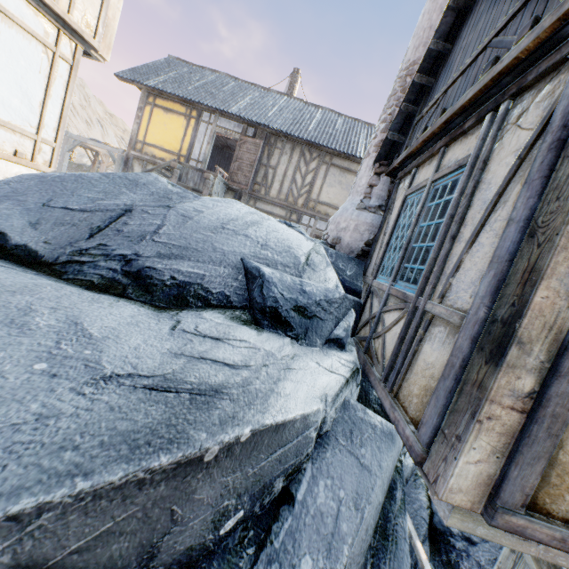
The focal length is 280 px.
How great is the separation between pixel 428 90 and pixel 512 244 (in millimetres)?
4018

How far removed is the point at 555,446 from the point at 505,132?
2283mm

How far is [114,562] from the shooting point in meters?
1.50

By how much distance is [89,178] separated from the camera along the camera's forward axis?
373cm

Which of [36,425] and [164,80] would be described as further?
[164,80]

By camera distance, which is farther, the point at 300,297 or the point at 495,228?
the point at 300,297

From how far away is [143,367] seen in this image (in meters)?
1.90

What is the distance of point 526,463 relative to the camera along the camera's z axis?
5.17 ft

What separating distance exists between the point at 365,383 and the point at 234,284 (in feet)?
7.91

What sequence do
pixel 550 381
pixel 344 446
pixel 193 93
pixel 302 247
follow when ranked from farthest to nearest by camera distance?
pixel 193 93 → pixel 302 247 → pixel 344 446 → pixel 550 381

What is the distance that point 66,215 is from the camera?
3244 millimetres

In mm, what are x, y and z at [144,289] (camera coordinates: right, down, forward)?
(-1486, 52, 3020)

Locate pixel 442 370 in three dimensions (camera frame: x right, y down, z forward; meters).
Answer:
(1.15, 0.63, 2.08)

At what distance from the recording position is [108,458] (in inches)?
50.0

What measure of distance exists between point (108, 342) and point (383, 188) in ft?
17.0

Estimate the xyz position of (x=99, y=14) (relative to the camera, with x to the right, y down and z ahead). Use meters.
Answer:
(-4.10, -5.96, 6.29)

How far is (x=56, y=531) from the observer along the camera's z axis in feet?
3.78

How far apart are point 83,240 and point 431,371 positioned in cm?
366

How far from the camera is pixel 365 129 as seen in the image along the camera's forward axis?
14.8 meters

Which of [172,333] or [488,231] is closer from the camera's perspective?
[488,231]

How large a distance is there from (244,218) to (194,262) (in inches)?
49.5

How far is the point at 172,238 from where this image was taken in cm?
349

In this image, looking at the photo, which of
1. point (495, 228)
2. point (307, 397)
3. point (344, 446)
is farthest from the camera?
point (344, 446)
